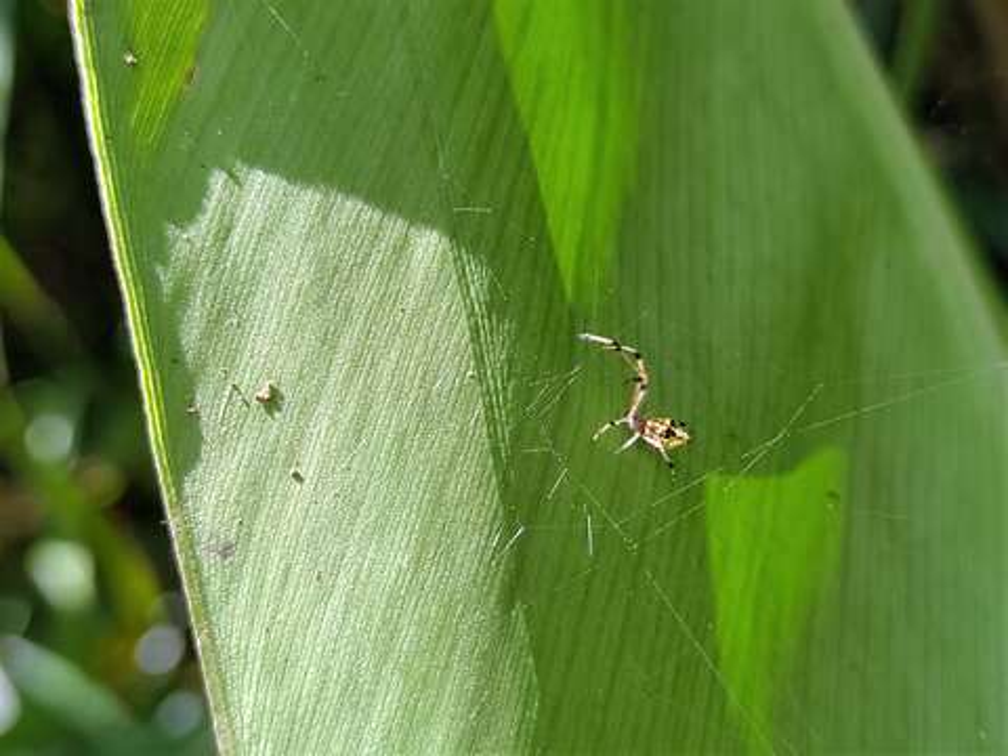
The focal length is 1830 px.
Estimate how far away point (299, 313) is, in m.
0.133
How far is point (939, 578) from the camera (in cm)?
15.1
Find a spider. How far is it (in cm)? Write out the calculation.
Position in the image: (633, 416)
Opposite edges: (603, 337), (670, 465)
Apparent size = √((670 − 603)² + (465 − 337)²) = 144 px
Actual size ≈ 1.1 cm
Distance from the camera = focal length × actual size / apparent size = 1830 × 1.1 / 144 = 14.0 cm
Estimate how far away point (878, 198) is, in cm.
15.6
